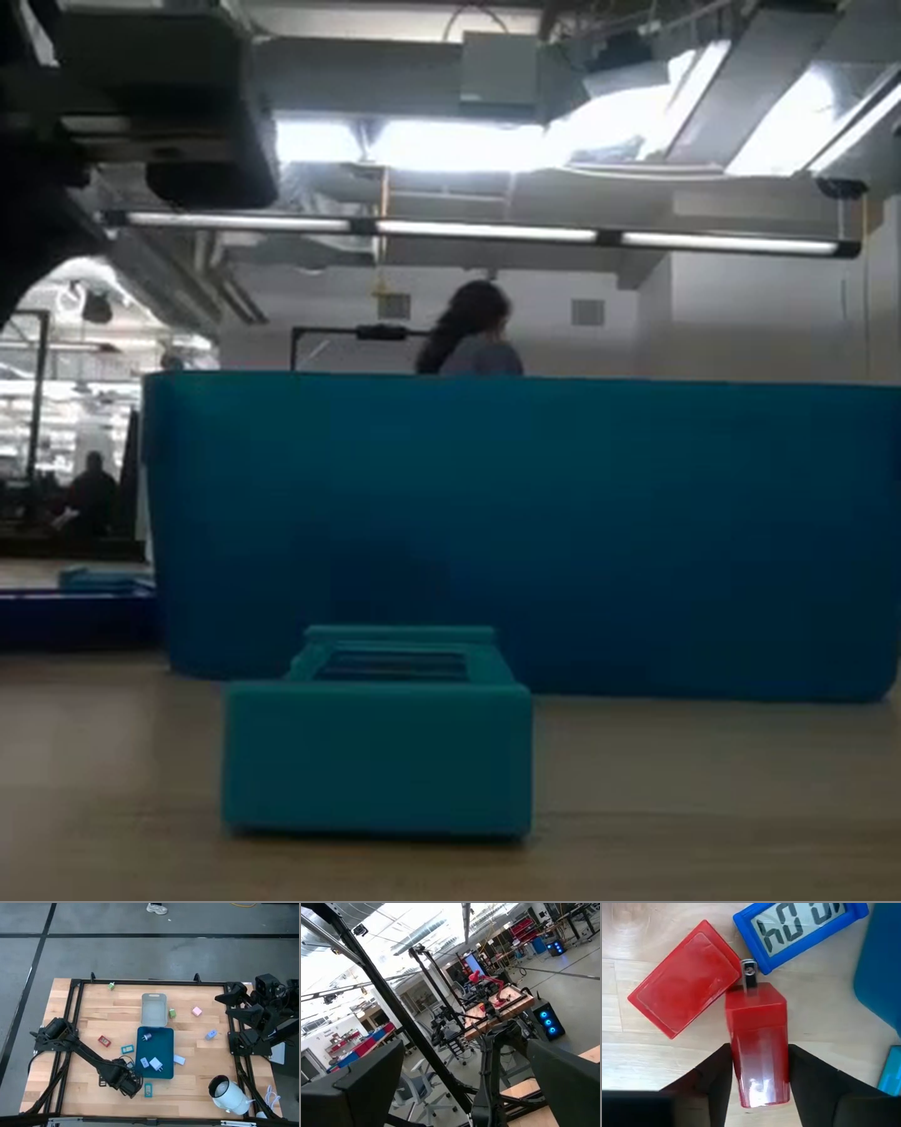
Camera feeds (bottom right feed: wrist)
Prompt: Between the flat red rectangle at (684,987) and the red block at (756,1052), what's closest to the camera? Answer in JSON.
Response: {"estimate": "red block"}

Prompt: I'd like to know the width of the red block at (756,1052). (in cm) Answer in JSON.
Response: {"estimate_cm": 2.6}

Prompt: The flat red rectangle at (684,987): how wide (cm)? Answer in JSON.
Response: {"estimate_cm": 3.4}

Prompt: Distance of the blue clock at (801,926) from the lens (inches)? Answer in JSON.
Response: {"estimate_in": 4.3}

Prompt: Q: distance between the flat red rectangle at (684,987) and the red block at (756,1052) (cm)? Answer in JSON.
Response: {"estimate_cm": 5.6}

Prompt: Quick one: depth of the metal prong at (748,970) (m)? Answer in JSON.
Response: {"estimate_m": 0.109}

